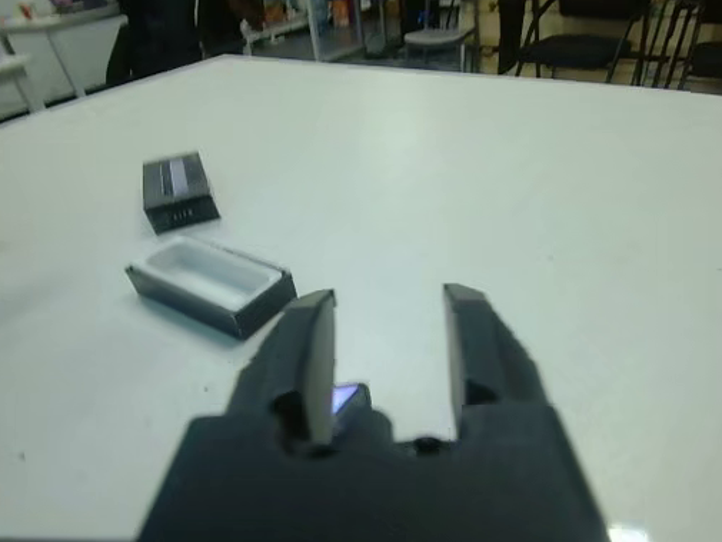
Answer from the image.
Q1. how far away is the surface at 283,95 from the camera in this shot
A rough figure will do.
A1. 678 mm

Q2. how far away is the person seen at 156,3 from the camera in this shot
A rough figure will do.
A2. 2166 mm

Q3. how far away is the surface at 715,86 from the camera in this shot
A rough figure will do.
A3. 2030 mm

